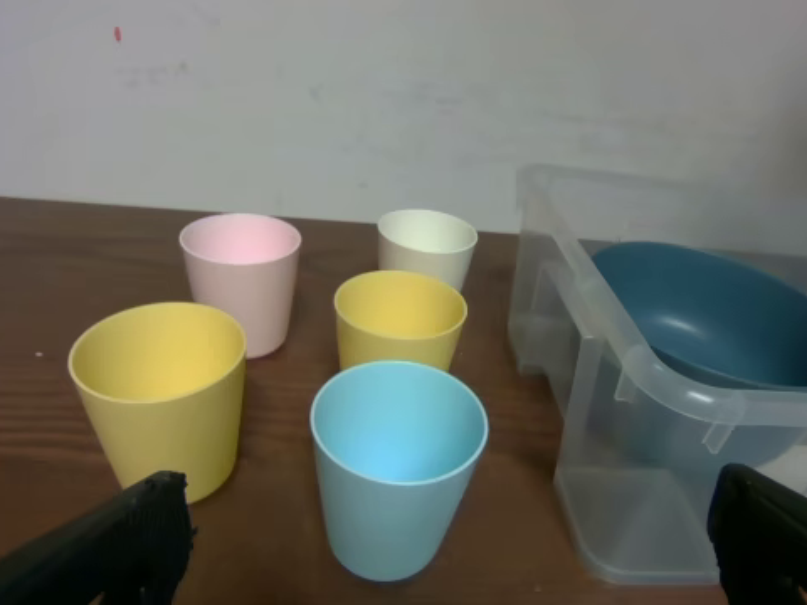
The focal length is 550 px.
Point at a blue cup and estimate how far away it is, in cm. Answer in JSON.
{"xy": [399, 419], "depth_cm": 27.7}
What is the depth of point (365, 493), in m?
0.210
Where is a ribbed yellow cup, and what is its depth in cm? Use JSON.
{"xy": [157, 360], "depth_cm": 29.3}
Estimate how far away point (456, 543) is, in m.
0.281
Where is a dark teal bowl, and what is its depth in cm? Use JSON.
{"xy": [735, 330], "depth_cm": 40.0}
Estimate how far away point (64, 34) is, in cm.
48.2
